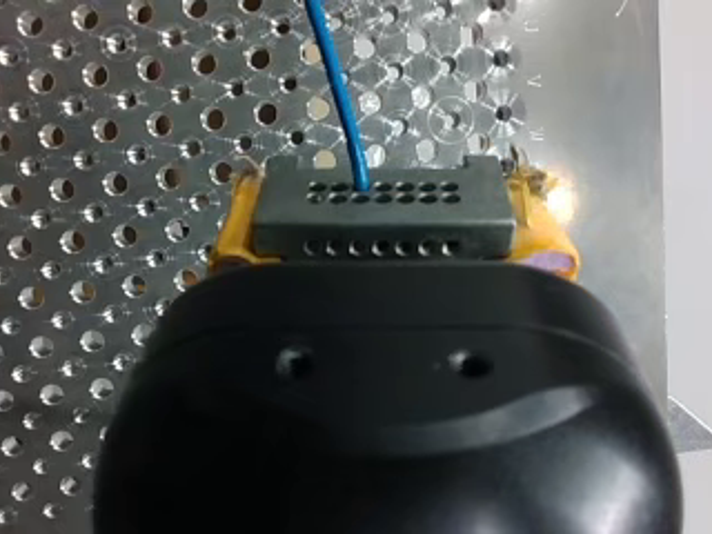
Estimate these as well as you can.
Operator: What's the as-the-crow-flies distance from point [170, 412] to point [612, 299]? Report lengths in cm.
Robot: 23.5 centimetres
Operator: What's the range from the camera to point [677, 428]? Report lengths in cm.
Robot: 30.2 centimetres
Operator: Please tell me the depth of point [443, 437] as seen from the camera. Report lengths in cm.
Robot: 6.9 centimetres
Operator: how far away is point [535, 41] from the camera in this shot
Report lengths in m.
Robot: 0.254 metres
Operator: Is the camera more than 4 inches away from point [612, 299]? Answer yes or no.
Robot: yes
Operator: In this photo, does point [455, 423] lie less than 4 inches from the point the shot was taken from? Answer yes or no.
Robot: yes
